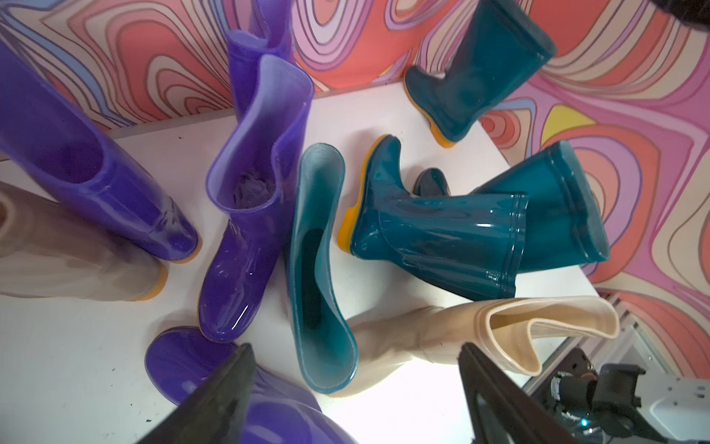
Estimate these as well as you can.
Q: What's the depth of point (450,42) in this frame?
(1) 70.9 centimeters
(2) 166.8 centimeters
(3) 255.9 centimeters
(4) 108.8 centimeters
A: 1
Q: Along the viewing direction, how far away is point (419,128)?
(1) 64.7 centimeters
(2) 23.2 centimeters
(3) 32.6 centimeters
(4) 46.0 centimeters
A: 1
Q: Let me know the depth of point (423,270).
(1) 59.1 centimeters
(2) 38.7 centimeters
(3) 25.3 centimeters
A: 2
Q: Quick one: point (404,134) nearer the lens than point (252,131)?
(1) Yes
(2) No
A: 2
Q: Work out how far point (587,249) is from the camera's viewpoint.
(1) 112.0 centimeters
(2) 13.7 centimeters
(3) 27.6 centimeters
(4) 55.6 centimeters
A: 3
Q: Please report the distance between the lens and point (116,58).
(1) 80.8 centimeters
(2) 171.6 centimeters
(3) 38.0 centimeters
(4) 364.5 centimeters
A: 3
